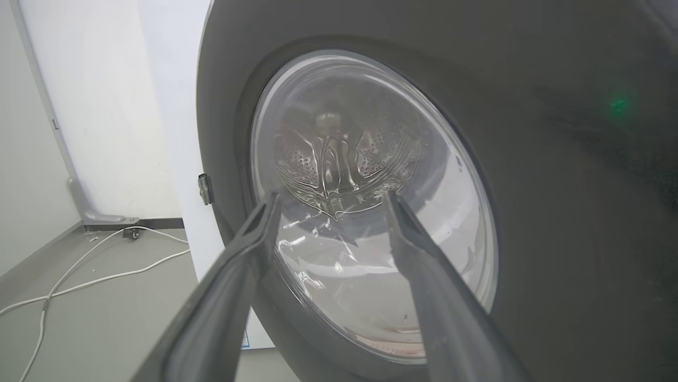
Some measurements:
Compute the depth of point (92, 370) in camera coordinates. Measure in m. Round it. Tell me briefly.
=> I'd estimate 0.57 m.
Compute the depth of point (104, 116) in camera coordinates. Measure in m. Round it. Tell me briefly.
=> I'd estimate 0.89 m.
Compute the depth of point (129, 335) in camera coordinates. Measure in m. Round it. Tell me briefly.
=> I'd estimate 0.66 m.
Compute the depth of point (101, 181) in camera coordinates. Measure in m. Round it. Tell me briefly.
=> I'd estimate 0.99 m.
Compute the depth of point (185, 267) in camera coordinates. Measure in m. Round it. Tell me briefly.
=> I'd estimate 0.90 m.
